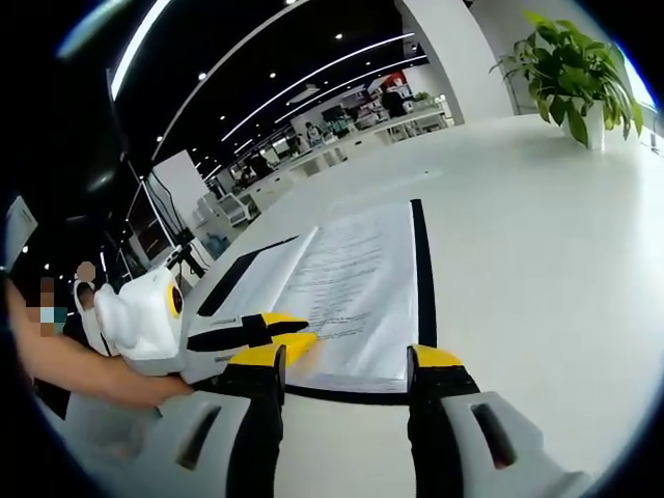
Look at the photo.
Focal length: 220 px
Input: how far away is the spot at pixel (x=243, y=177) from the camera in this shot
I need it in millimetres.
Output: About 4604 mm
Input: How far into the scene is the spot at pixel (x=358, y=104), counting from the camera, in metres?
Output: About 4.179 m
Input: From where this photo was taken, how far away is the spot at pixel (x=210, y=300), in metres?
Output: About 0.438 m
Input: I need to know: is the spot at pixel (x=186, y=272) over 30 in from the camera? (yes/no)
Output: Yes
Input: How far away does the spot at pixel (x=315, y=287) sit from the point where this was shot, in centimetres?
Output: About 27.2 cm
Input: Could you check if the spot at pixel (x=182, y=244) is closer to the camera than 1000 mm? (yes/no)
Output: Yes
